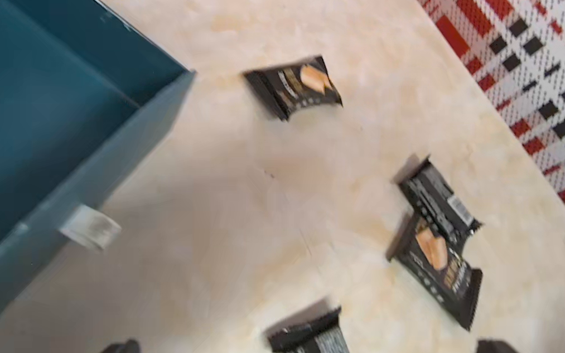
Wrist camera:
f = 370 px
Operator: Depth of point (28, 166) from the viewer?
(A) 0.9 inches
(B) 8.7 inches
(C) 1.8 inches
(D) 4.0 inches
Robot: B
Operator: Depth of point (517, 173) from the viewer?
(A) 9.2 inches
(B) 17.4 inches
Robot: B
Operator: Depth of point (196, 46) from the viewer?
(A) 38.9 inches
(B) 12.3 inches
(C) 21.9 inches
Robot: B
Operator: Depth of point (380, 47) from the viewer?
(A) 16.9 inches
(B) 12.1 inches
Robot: A
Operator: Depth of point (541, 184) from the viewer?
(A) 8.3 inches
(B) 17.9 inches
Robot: B
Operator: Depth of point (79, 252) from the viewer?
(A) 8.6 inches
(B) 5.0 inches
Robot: A
